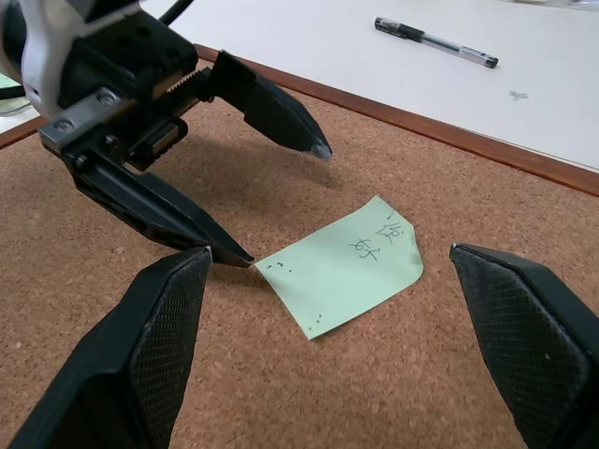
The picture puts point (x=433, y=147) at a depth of nine inches.
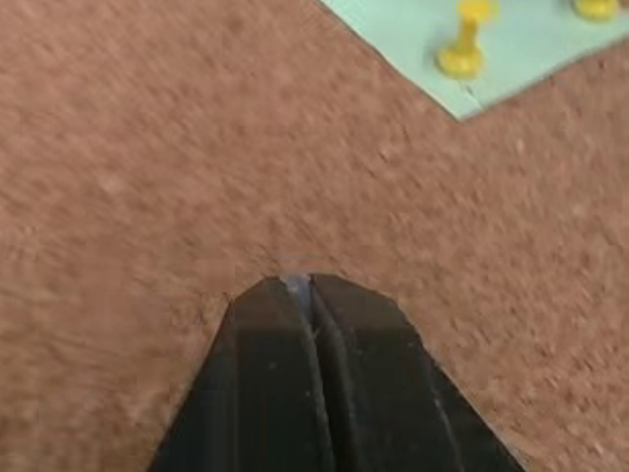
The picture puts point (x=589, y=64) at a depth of six inches.
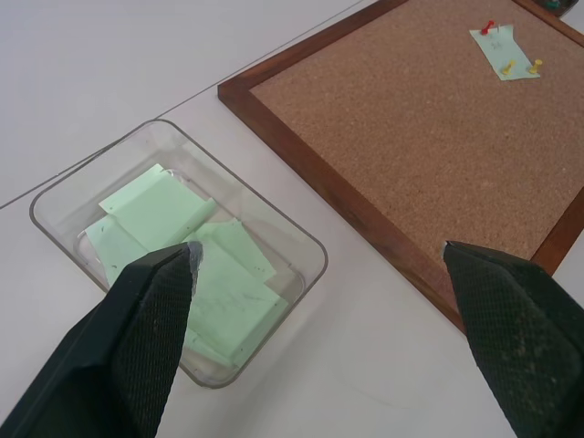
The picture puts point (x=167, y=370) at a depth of three inches.
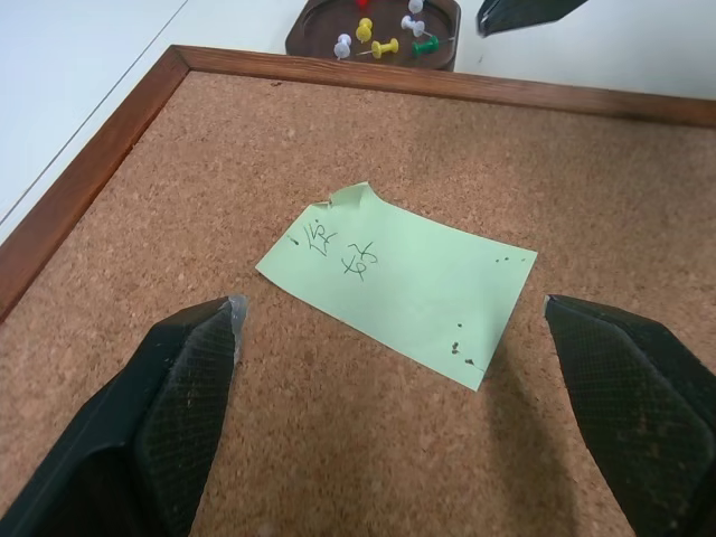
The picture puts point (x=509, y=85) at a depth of eight inches.
